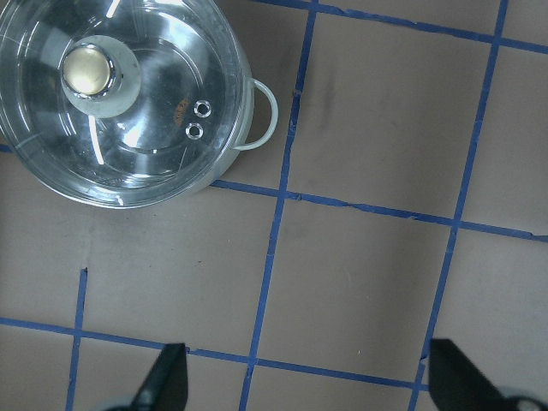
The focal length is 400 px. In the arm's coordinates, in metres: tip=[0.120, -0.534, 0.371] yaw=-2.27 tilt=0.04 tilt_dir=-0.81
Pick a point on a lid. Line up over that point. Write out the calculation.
Lid: at (122, 90)
Spot straight below the gripper: (284, 230)
Offset right in the image: about -0.137 m
Offset up in the image: about 0.146 m
Image right, in the arm's axes = (cos(yaw), sin(yaw)) = (cos(-2.27), sin(-2.27)) = (-0.644, -0.765)
Image up, in the arm's axes = (-sin(yaw), cos(yaw)) = (0.765, -0.644)
Move = offset right * image right + offset up * image up = -0.137 * (-0.644, -0.765) + 0.146 * (0.765, -0.644) = (0.200, 0.011) m
Goal = tip + move = (0.120, -0.534) + (0.200, 0.011) = (0.320, -0.523) m
Distance to move = sqrt(0.200^2 + 0.011^2) = 0.200 m
Lined up already (within 0.02 m)? 0.200 >= 0.02, so no
